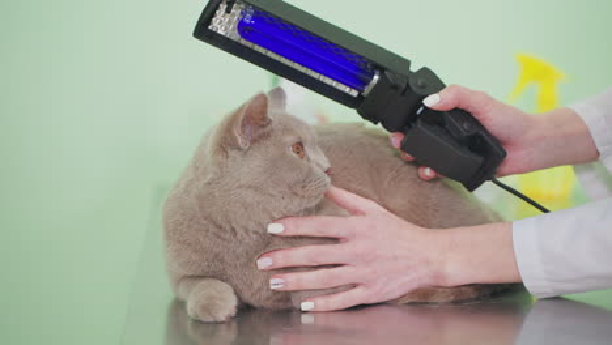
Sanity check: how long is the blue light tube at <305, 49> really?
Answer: ~126 mm.
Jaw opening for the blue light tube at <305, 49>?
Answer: ~28 mm.
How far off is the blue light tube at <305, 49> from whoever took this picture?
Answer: ~756 mm.
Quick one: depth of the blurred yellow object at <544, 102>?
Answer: ~1213 mm.
